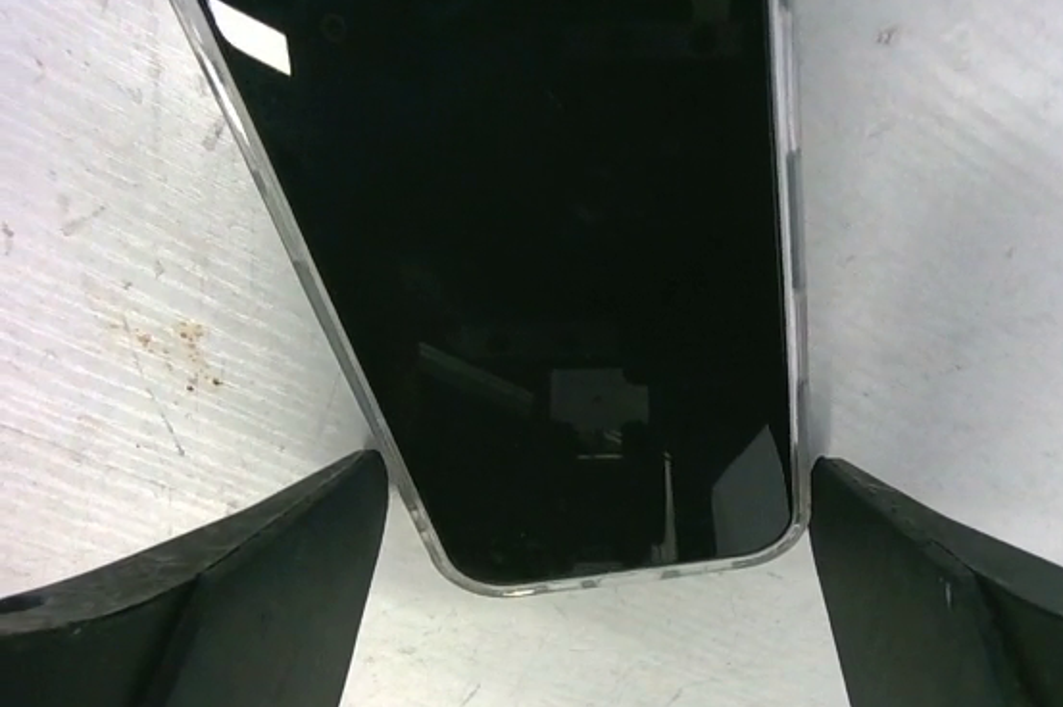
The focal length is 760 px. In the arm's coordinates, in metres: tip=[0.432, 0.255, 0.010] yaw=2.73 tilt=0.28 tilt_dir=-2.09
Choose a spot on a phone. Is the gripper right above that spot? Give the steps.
Phone: pixel (514, 121)
Going straight down, the gripper lands at: (596, 465)
Offset right in the picture ≈ -0.011 m
Offset up in the picture ≈ 0.068 m
Picture right, in the arm's axes = (cos(yaw), sin(yaw)) = (cos(2.73), sin(2.73)) = (-0.916, 0.400)
Picture up, in the arm's axes = (-sin(yaw), cos(yaw)) = (-0.400, -0.916)
Move = offset right × picture right + offset up × picture up = -0.011 × (-0.916, 0.400) + 0.068 × (-0.400, -0.916) = (-0.017, -0.067) m
Goal = tip + move = (0.432, 0.255) + (-0.017, -0.067) = (0.415, 0.188) m
Length of the move = √((-0.017)² + (-0.067)²) = 0.069 m
Lined up (within 0.02 m)? 0.069 ≥ 0.02, so no
